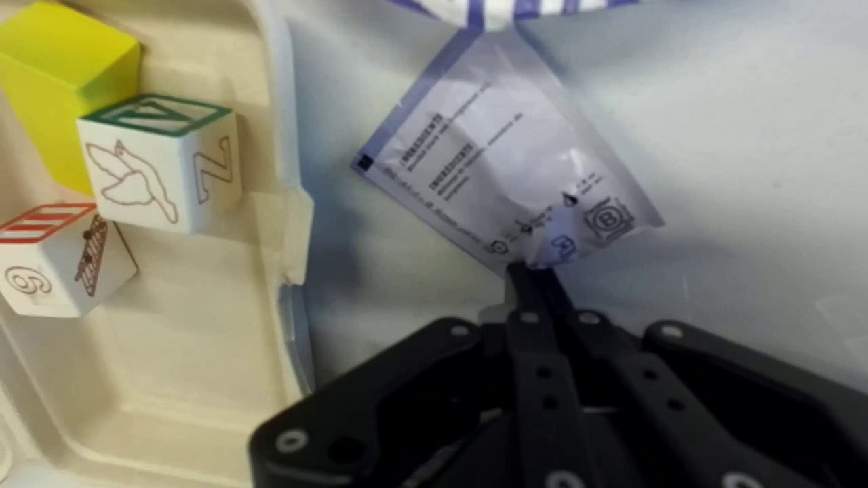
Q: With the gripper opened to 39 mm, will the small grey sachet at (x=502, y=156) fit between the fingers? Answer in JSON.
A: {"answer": false}
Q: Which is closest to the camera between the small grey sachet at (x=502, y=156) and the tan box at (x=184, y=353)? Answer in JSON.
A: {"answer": "small grey sachet"}
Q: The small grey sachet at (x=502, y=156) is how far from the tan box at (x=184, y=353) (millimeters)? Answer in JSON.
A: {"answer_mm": 169}
